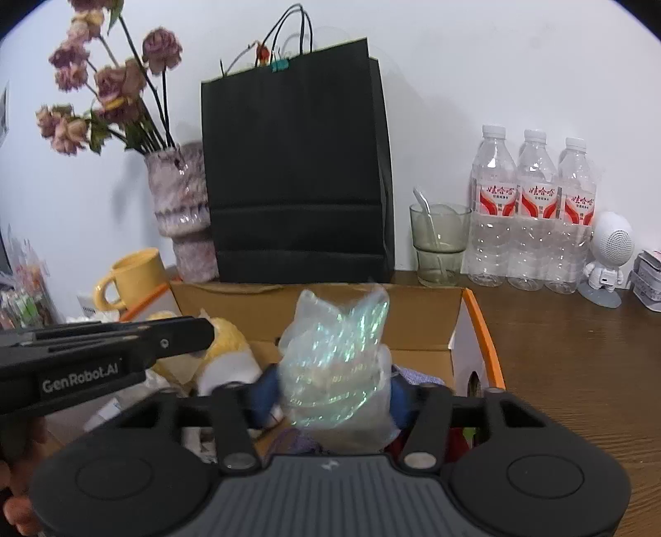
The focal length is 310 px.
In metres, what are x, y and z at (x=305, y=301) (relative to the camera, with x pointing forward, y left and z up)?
(0.128, 0.011, -0.002)

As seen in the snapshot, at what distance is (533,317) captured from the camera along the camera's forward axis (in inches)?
12.79

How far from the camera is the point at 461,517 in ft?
0.13

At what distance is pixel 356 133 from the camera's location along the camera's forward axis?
305 mm

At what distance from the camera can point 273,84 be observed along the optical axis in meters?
0.31

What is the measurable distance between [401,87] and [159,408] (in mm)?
457

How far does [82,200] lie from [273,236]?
2.561 feet

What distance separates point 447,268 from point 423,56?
0.31 metres

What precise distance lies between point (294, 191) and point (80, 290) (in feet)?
3.63

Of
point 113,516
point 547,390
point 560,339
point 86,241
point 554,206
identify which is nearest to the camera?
point 113,516

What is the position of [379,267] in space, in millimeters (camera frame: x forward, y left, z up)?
(373, -58, 37)

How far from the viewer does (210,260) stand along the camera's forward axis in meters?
0.50

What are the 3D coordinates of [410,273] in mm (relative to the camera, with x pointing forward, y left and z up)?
(464, -122, 37)

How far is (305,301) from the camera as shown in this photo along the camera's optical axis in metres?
0.13

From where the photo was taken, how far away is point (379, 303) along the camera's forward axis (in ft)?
0.41

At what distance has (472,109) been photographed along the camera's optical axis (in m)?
0.34

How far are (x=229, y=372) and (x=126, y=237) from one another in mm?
703

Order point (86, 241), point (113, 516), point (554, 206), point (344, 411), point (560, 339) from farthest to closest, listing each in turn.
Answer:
point (86, 241) → point (554, 206) → point (560, 339) → point (344, 411) → point (113, 516)

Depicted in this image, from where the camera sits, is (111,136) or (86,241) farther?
(86,241)

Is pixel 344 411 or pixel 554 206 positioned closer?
pixel 344 411

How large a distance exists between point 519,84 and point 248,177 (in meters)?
0.41

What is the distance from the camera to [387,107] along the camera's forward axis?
1.232 feet

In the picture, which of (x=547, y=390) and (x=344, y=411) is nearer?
(x=344, y=411)
